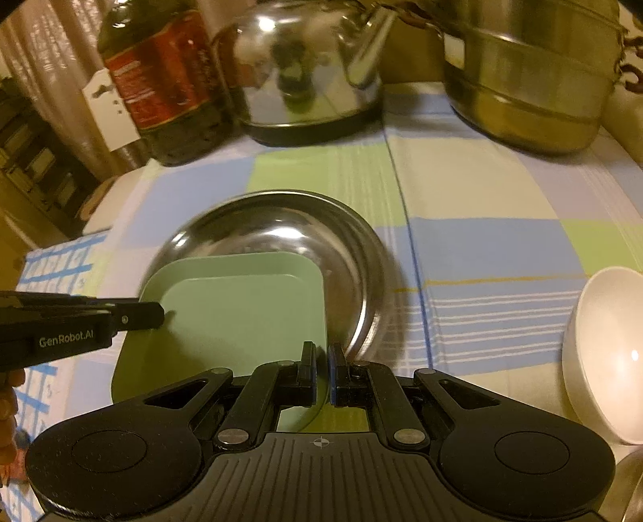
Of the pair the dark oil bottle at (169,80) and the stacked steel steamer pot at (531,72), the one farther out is the dark oil bottle.
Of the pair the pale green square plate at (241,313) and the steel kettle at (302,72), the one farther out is the steel kettle.
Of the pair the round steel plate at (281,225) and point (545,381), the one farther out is the round steel plate at (281,225).
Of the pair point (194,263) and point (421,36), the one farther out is point (421,36).
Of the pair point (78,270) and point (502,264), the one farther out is point (78,270).
